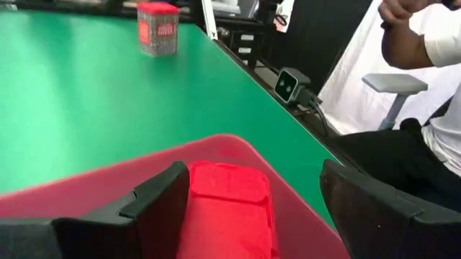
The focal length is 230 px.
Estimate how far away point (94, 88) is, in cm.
32.3
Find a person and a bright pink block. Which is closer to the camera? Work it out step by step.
Person: at (425, 50), depth ≈ 66.2 cm
Bright pink block: at (230, 208), depth ≈ 9.8 cm
Compare the depths: 9.8 < 66.2
Answer: bright pink block
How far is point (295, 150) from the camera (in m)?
0.302
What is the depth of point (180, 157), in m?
0.158
